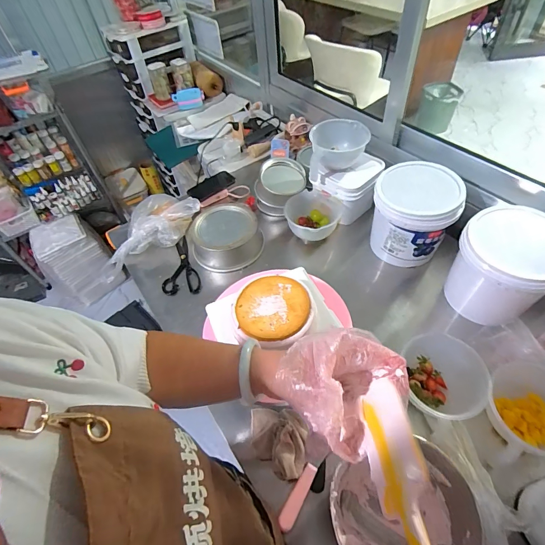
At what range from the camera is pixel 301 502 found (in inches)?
22.42

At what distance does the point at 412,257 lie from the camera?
85.5 centimetres

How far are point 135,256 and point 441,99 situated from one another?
238.4 cm

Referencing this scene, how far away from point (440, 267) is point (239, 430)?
2.121 ft

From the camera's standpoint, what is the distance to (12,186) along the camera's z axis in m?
1.590

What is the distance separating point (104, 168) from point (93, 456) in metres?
2.251

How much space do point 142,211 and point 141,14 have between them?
1.165 metres

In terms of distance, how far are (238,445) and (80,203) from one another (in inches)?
60.32

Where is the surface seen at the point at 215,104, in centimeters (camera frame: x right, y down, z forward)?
(-26.1, -76.9, 154.5)

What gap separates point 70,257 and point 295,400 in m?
1.666

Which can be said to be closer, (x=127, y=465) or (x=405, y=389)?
(x=127, y=465)

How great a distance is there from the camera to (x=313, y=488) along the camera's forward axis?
602 mm

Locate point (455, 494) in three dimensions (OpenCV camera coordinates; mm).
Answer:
(278, 338, 512)

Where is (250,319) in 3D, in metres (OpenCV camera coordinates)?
(-0.038, 0.083, 0.601)

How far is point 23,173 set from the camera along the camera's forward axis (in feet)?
5.387

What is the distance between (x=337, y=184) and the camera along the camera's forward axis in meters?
0.911

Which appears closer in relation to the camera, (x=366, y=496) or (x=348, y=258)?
(x=366, y=496)

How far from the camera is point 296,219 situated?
0.966m

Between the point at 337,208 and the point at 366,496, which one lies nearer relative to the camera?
the point at 366,496

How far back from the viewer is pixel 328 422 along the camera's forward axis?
1.037 ft

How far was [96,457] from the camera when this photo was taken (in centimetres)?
25.5

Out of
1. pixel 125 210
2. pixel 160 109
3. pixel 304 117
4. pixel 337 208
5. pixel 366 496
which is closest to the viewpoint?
pixel 366 496

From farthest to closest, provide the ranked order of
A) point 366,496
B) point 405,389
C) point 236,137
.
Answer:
point 236,137 → point 366,496 → point 405,389
